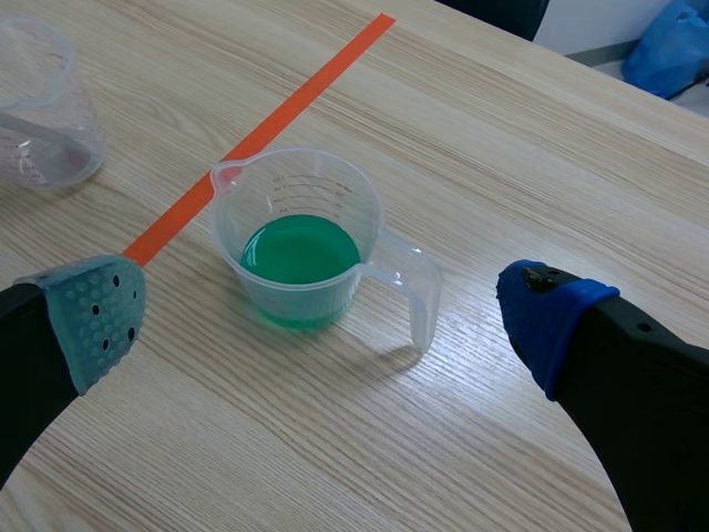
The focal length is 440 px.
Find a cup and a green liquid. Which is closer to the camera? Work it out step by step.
Cup: at (284, 182), depth ≈ 27.0 cm
Green liquid: at (299, 248), depth ≈ 30.0 cm
Compare the depths: 27.0 < 30.0
Closer: cup
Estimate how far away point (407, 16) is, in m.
0.479
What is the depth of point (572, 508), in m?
0.256
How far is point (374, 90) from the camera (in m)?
0.415
